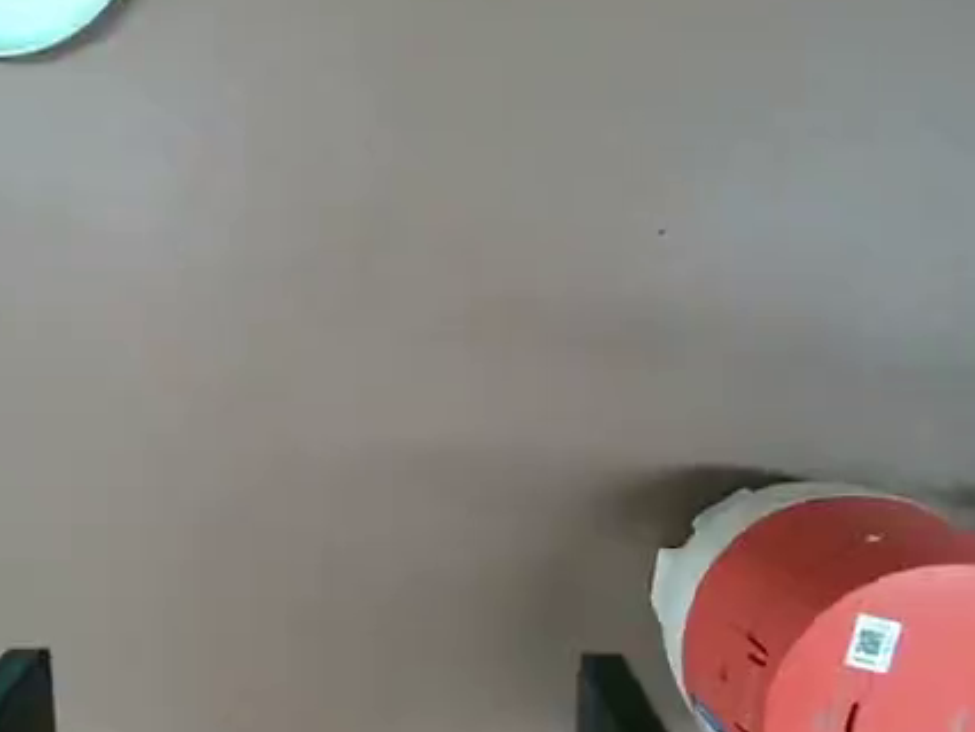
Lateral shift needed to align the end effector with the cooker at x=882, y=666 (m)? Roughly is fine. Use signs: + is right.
0.25
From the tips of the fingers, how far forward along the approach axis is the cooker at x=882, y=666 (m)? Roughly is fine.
0.25
